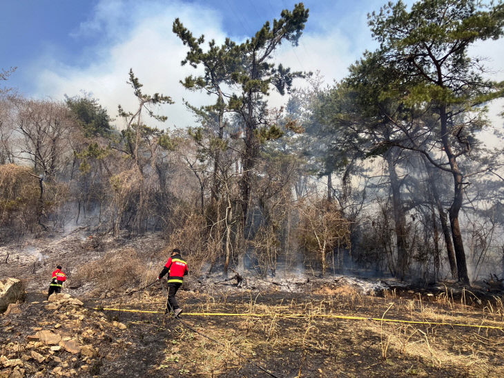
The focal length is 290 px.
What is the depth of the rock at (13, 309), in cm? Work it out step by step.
Endpoints: (3, 313), (21, 310)
Physical size ≈ 38.9 cm
Apparent size = √((21 - 3)² + (313 - 310)²) = 18 px
Distance = focal length · physical size / apparent size = 290 · 38.9 / 18 = 626.7 cm
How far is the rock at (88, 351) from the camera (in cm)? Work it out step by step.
Endpoints: (80, 351), (96, 352)
Physical size ≈ 29.3 cm
Apparent size = √((96 - 80)² + (352 - 351)²) = 16 px
Distance = focal length · physical size / apparent size = 290 · 29.3 / 16 = 531.1 cm
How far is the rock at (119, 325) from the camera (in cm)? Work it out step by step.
Endpoints: (112, 322), (126, 327)
Physical size ≈ 34.0 cm
Apparent size = √((126 - 112)² + (327 - 322)²) = 15 px
Distance = focal length · physical size / apparent size = 290 · 34.0 / 15 = 657.3 cm
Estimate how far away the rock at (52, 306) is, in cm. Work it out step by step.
Endpoints: (44, 306), (60, 305)
Physical size ≈ 34.9 cm
Apparent size = √((60 - 44)² + (306 - 305)²) = 16 px
Distance = focal length · physical size / apparent size = 290 · 34.9 / 16 = 632.6 cm
